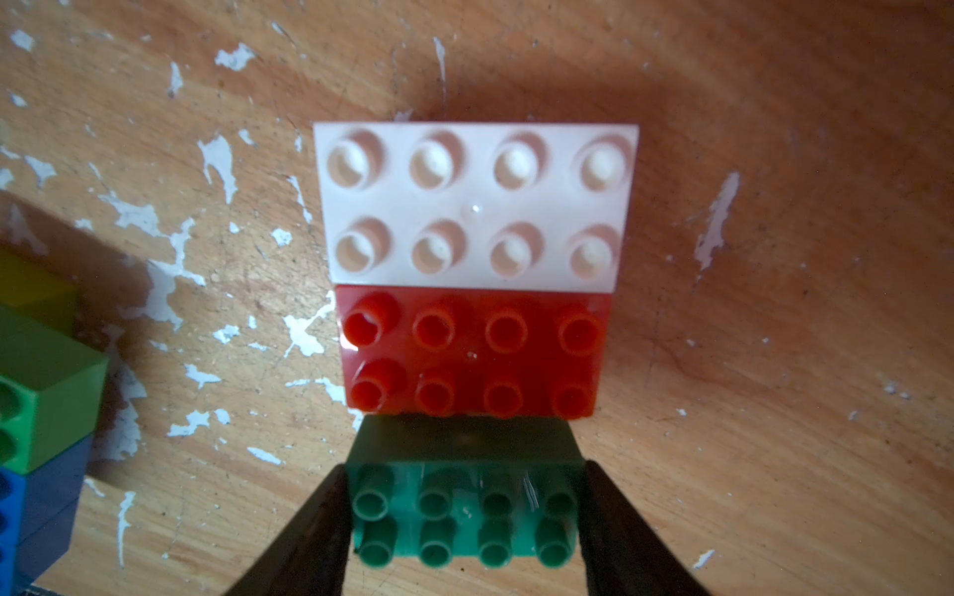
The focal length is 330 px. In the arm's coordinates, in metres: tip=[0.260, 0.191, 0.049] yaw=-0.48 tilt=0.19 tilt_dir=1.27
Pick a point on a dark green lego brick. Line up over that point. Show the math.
Dark green lego brick: pixel (462, 485)
Spot straight below the gripper: (469, 482)
Offset right in the picture ≈ -0.001 m
Offset up in the picture ≈ 0.006 m
Picture right, in the arm's axes = (cos(yaw), sin(yaw)) = (cos(-0.48), sin(-0.48)) = (0.887, -0.462)
Picture up, in the arm's axes = (-sin(yaw), cos(yaw)) = (0.462, 0.887)
Move = offset right * picture right + offset up * picture up = -0.001 * (0.887, -0.462) + 0.006 * (0.462, 0.887) = (0.002, 0.006) m
New position = tip + move = (0.260, 0.191) + (0.002, 0.006) = (0.262, 0.197) m
Distance to move = sqrt(0.002^2 + 0.006^2) = 0.006 m
Already lined up (within 0.02 m)? 0.006 < 0.02, so yes
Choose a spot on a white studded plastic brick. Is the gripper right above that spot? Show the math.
White studded plastic brick: pixel (455, 205)
Spot straight below the gripper: (469, 482)
Offset right in the picture ≈ -0.003 m
Offset up in the picture ≈ 0.072 m
Picture right, in the arm's axes = (cos(yaw), sin(yaw)) = (cos(-0.48), sin(-0.48)) = (0.887, -0.462)
Picture up, in the arm's axes = (-sin(yaw), cos(yaw)) = (0.462, 0.887)
Move = offset right * picture right + offset up * picture up = -0.003 * (0.887, -0.462) + 0.072 * (0.462, 0.887) = (0.031, 0.065) m
New position = tip + move = (0.260, 0.191) + (0.031, 0.065) = (0.291, 0.256) m
Distance to move = sqrt(0.031^2 + 0.065^2) = 0.072 m
Lined up (within 0.02 m)? 0.072 >= 0.02, so no
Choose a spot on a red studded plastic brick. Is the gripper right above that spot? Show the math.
Red studded plastic brick: pixel (442, 352)
Spot straight below the gripper: (469, 482)
Offset right in the picture ≈ -0.006 m
Offset up in the picture ≈ 0.038 m
Picture right, in the arm's axes = (cos(yaw), sin(yaw)) = (cos(-0.48), sin(-0.48)) = (0.887, -0.462)
Picture up, in the arm's axes = (-sin(yaw), cos(yaw)) = (0.462, 0.887)
Move = offset right * picture right + offset up * picture up = -0.006 * (0.887, -0.462) + 0.038 * (0.462, 0.887) = (0.012, 0.036) m
New position = tip + move = (0.260, 0.191) + (0.012, 0.036) = (0.272, 0.227) m
Distance to move = sqrt(0.012^2 + 0.036^2) = 0.038 m
Lined up (within 0.02 m)? 0.038 >= 0.02, so no
